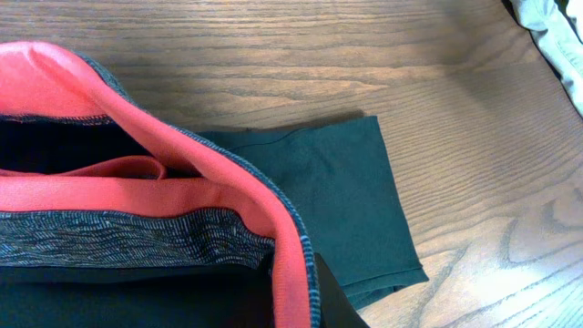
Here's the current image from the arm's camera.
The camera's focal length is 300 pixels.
the spot at (481, 35) depth estimate: 15.5 inches
Euclidean distance the spot at (97, 23) to the spot at (189, 127): 4.2 inches
viewer distance to the spot at (97, 23): 8.9 inches
estimated depth of the spot at (262, 97): 10.3 inches
farther from camera (the spot at (300, 102) vs the spot at (189, 127)): The spot at (300, 102)
sensor-to-spot at (546, 119) distance: 15.8 inches
the spot at (237, 80) camera distance: 10.1 inches
3D dist the spot at (481, 35) to the spot at (237, 80): 13.7 inches
